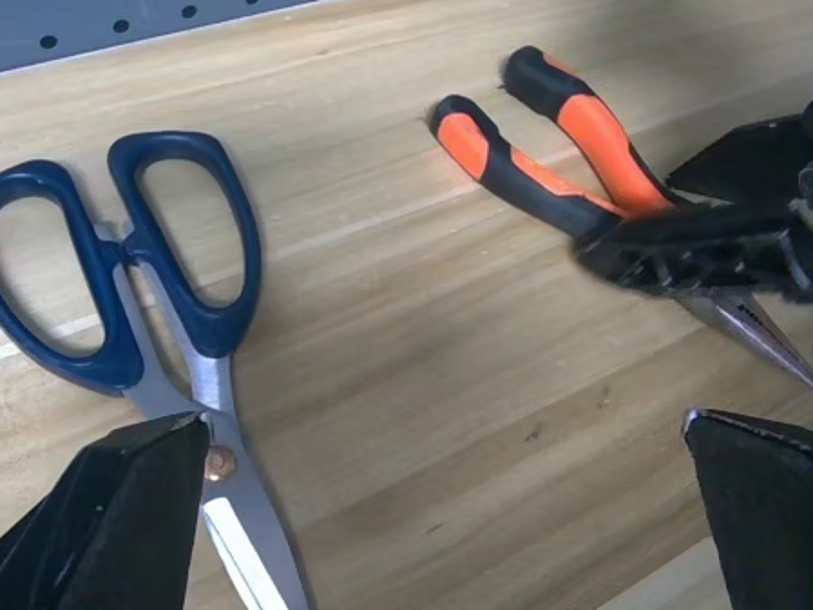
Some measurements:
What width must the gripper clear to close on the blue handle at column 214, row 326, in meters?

0.039 meters.

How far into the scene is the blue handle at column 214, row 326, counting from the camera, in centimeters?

20.5 centimeters.

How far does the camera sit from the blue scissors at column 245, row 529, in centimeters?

18.4 centimeters.

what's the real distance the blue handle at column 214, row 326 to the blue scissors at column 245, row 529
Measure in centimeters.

5.9 centimeters.

